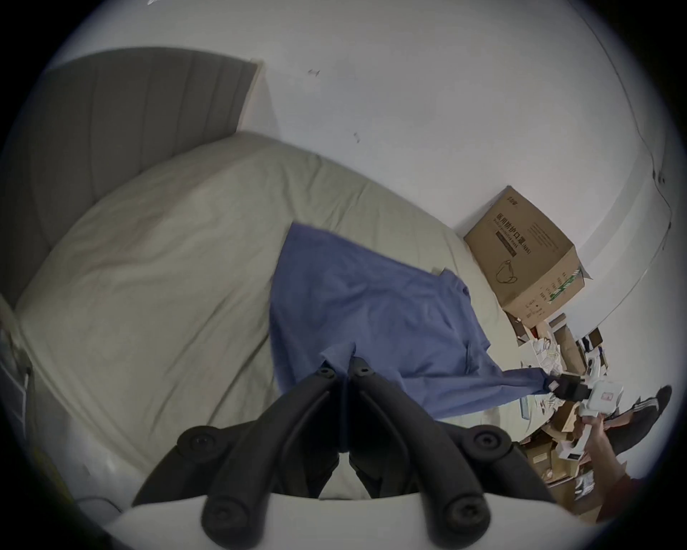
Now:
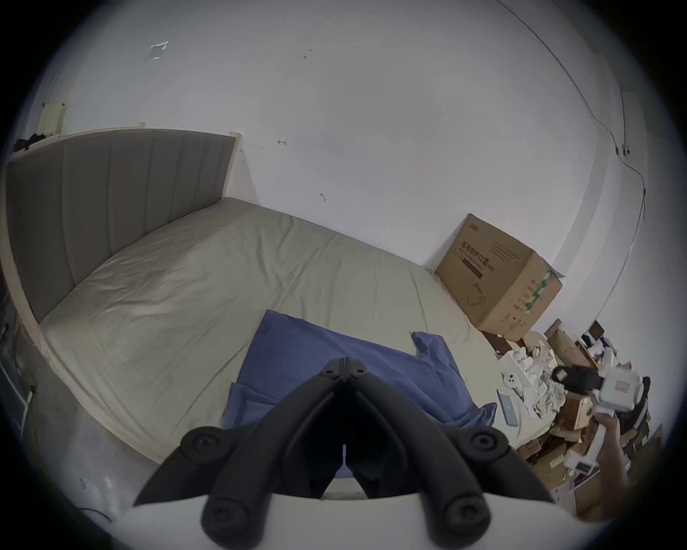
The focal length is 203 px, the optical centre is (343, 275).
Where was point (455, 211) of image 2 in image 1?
[493, 180]
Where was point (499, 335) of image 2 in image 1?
[519, 319]
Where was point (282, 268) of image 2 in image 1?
[316, 214]
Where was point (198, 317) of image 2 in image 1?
[206, 281]
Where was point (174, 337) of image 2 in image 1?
[172, 316]
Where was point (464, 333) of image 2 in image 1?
[494, 313]
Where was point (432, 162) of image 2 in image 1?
[482, 123]
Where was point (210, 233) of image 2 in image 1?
[224, 167]
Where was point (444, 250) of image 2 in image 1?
[476, 218]
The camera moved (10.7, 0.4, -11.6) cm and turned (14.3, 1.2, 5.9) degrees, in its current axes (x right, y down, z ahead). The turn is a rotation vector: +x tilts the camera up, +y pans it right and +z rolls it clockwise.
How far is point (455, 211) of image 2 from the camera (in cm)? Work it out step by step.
Match in image 1: (493, 180)
Lens distortion: too large to triangulate
Estimated depth ~ 116.7 cm
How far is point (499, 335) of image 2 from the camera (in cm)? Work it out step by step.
Match in image 1: (519, 319)
Lens distortion: too large to triangulate
Estimated depth ~ 92.3 cm
